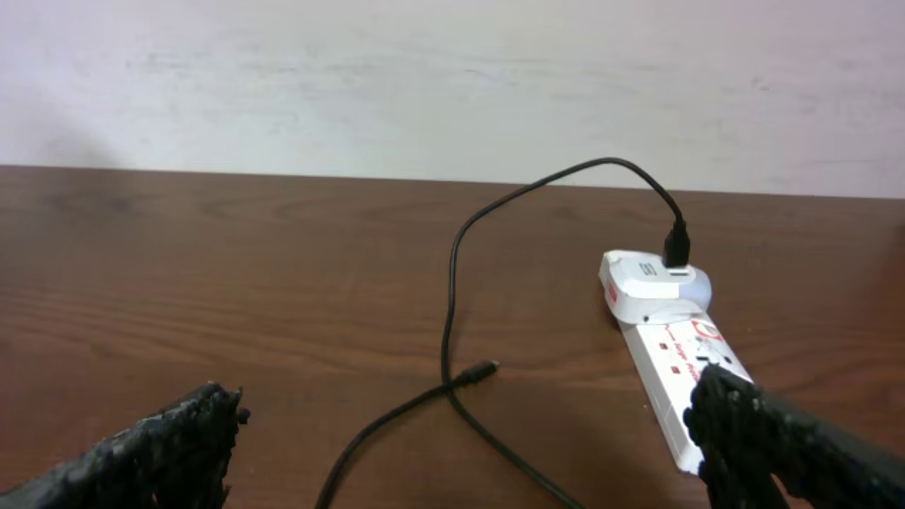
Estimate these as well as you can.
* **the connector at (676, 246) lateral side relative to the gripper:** right
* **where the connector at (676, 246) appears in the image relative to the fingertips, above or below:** above
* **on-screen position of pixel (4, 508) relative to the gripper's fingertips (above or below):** below
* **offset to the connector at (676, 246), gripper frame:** 0.162 m right / 0.062 m down / 0.230 m forward
